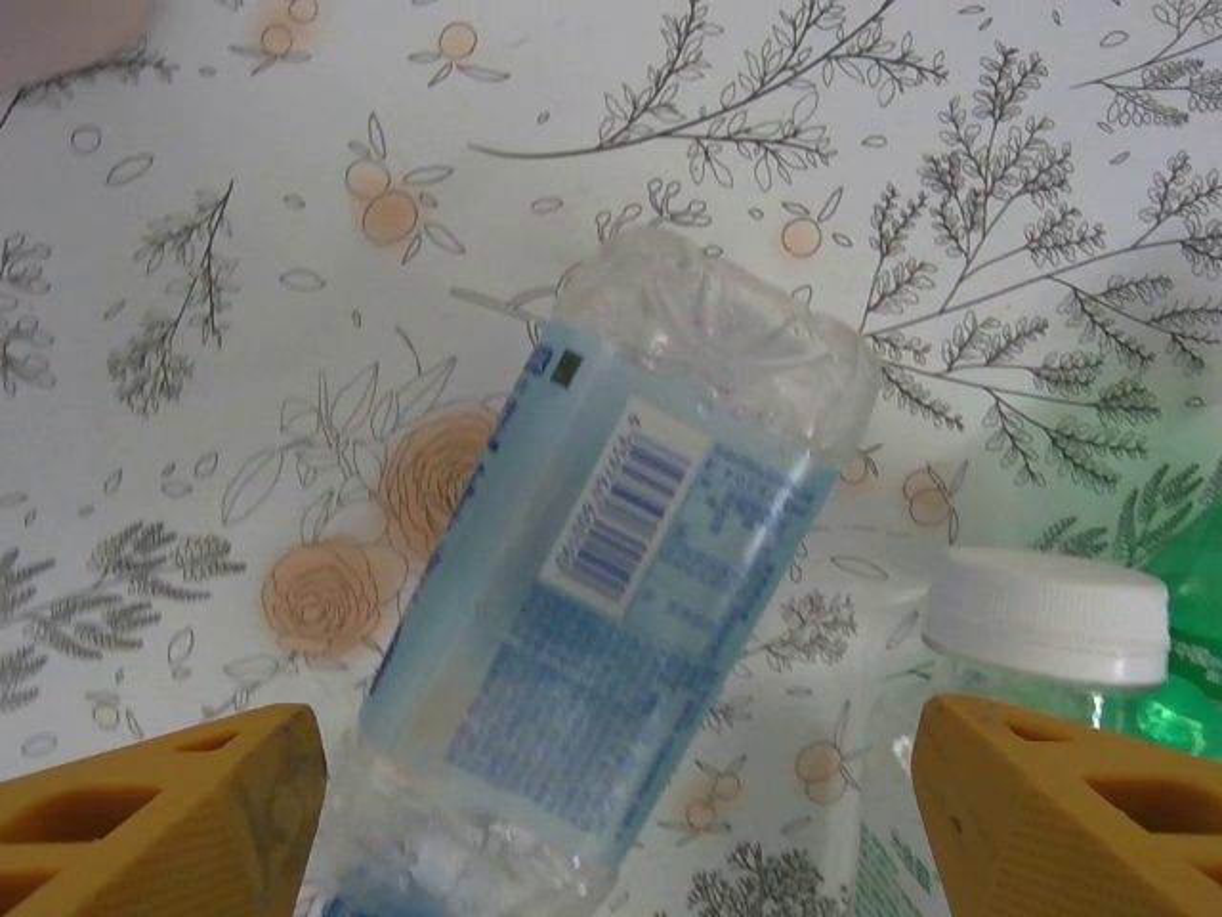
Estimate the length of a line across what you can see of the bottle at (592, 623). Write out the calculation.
True size ≈ 5.2 cm
Edge pixels: (441, 542), (717, 690)
Size in the image = √((717 - 441)² + (690 - 542)²) = 313 px
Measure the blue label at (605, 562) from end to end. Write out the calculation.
True size ≈ 7.6 cm
Edge pixels: (478, 807), (697, 389)
Size in the image = √((697 - 478)² + (807 - 389)²) = 472 px
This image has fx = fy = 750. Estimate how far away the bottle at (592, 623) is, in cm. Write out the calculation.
Distance from the camera = focal length × true size / size in the image = 750 × 5.2 / 313 = 12.5 cm
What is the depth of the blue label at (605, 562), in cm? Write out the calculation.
Distance from the camera = focal length × true size / size in the image = 750 × 7.6 / 472 = 12.1 cm
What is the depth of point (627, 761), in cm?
12.2
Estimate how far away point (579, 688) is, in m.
0.121
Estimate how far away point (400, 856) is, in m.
0.124
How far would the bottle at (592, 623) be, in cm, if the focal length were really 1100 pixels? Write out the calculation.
Distance from the camera = focal length × true size / size in the image = 1100 × 5.2 / 313 = 18.3 cm
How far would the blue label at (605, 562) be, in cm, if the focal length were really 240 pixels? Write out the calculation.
Distance from the camera = focal length × true size / size in the image = 240 × 7.6 / 472 = 3.9 cm
